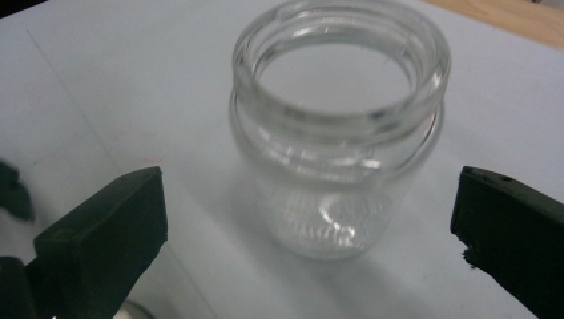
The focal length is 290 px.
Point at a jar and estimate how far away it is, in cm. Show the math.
Location: (337, 141)
Opposite edges: (232, 129), (439, 129)
Size in pixels = 439 - 232 = 207 px
Real size ≈ 13.9 cm
Distance from the camera = focal length × real size / size in pixels = 290 × 13.9 / 207 = 19.5 cm
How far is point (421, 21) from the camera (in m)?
0.246
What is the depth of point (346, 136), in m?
0.192
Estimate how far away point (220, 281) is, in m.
0.146
